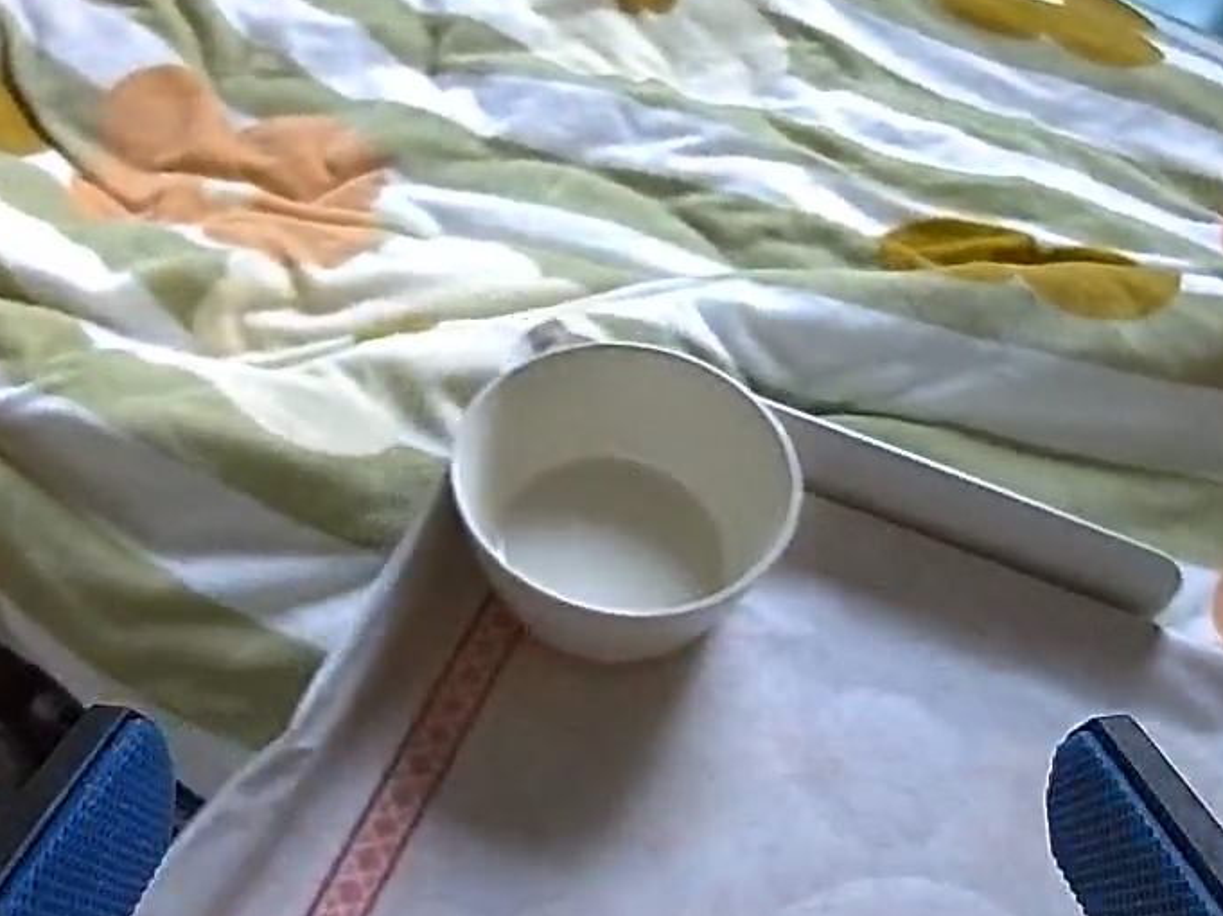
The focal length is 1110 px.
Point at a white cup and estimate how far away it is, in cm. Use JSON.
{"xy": [629, 485], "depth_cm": 42.3}
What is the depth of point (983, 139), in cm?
93.8
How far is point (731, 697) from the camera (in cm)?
37.9
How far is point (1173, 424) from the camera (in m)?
0.685
